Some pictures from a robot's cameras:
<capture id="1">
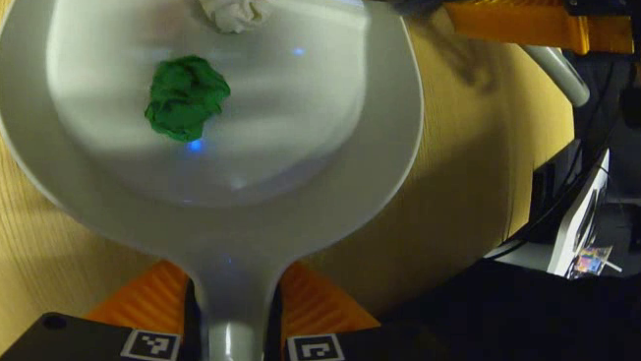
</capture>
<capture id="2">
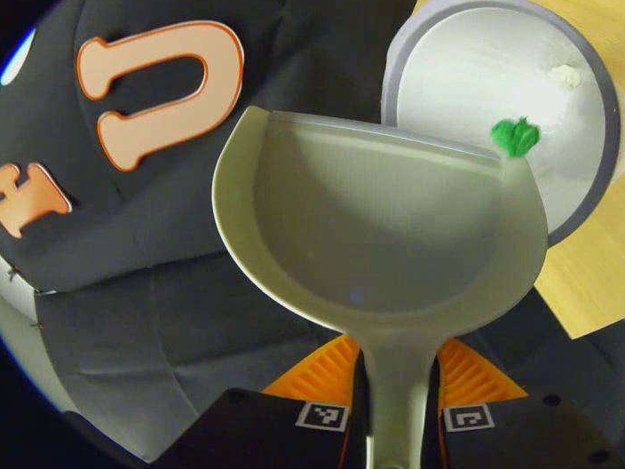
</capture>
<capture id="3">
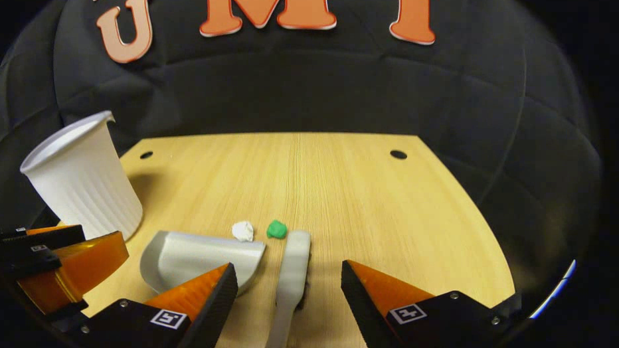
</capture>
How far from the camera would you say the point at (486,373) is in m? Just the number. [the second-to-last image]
0.080
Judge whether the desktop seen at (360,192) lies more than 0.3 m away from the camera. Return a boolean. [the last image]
true
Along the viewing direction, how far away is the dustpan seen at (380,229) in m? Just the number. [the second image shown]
0.156
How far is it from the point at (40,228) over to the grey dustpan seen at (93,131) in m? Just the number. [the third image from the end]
0.082
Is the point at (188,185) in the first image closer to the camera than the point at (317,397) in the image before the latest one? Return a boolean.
false
